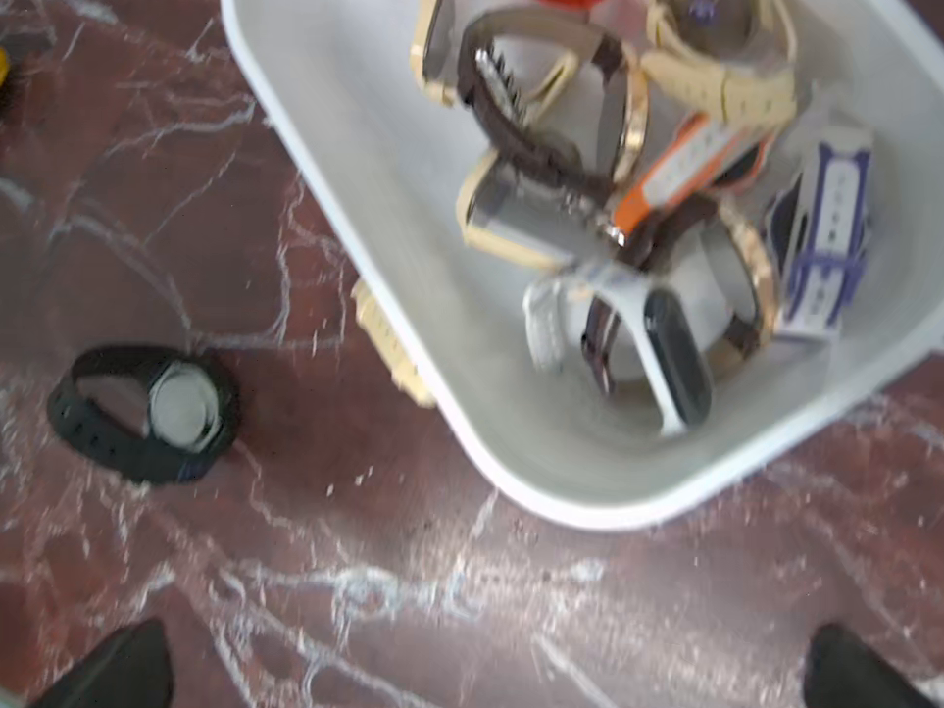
> Compute the depth of the storage box located at (336,129) in camera coordinates. In cm, please.
25 centimetres.
> Alignment to the storage box located at (336,129), two components please: lateral and vertical. In cm, please.
Left 5 centimetres, up 2 centimetres.
